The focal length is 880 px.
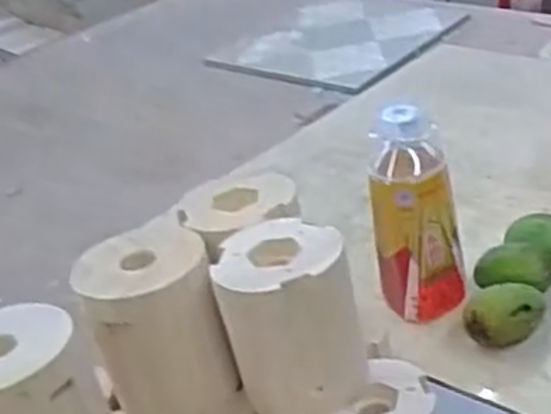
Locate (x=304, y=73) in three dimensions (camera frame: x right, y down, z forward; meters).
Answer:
(0.042, -0.182, 1.244)

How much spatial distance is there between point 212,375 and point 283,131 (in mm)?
604

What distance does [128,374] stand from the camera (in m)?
0.550

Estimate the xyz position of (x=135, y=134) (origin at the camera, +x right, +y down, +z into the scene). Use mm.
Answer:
(-169, -89, 1159)

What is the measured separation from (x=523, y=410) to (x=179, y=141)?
25.00 inches

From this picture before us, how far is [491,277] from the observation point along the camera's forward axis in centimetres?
72.8

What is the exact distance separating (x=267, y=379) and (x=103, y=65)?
887mm

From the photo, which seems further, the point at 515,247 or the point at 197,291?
the point at 515,247

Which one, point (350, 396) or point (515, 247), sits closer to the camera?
point (350, 396)

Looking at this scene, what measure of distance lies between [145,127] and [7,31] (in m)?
0.861

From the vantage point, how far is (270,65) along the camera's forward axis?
1.285 meters

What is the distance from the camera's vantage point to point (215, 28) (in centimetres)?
140.0

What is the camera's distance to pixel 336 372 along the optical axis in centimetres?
53.4

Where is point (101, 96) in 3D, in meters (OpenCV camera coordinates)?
(-0.226, -0.146, 1.258)

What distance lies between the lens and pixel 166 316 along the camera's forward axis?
526 mm

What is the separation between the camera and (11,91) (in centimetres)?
132.9

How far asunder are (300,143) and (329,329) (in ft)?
1.790

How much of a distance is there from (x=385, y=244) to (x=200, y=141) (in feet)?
1.514

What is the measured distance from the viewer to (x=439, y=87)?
112.0 cm

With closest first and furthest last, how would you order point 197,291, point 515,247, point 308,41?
point 197,291, point 515,247, point 308,41

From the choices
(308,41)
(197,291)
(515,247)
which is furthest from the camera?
(308,41)

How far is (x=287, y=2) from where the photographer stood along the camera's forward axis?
1453 mm
